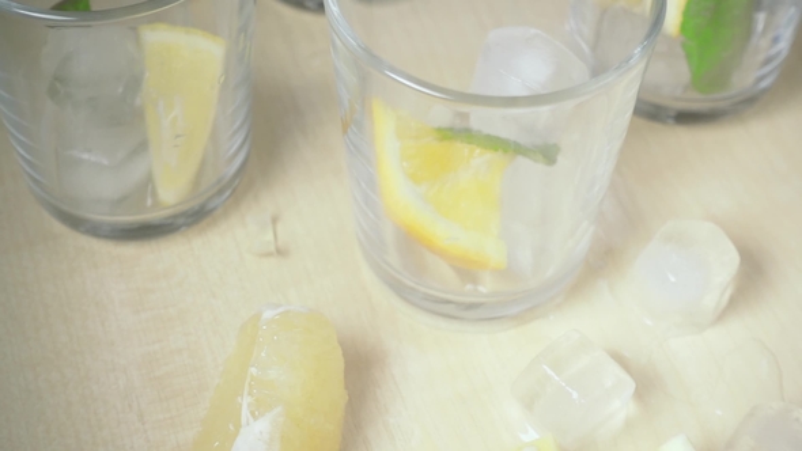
Input: Tell me the distance from the camera to the green mint sprig located at (x=500, y=144). Reply in plain English.
Output: 35.6 centimetres from the camera.
